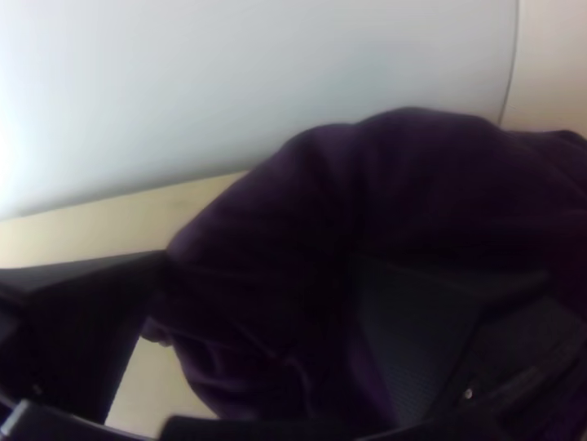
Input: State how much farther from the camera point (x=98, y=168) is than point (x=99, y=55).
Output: roughly 0.190 meters
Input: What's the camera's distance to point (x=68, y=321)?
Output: roughly 0.045 meters
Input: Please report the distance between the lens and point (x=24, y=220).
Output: roughly 0.455 meters
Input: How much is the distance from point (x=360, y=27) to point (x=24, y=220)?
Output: roughly 0.827 meters
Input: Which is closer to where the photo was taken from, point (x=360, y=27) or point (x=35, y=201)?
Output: point (x=360, y=27)
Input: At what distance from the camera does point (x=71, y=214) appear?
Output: roughly 0.421 meters
